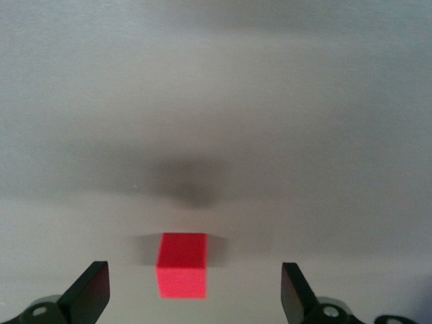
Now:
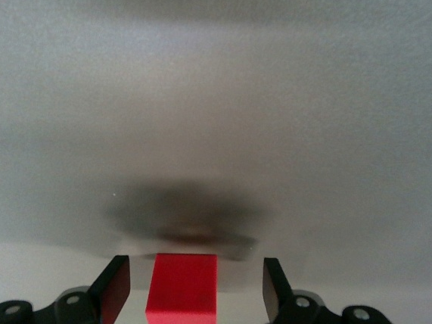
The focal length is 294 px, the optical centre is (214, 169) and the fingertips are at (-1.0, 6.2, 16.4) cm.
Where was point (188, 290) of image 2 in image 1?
[186, 254]
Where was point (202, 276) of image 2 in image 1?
[195, 245]
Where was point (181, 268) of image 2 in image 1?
[181, 240]
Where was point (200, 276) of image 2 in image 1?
[194, 245]
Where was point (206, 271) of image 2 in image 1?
[198, 244]
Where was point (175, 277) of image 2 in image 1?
[176, 246]
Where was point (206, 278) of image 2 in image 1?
[199, 249]
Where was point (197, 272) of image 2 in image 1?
[192, 244]
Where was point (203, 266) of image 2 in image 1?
[197, 241]
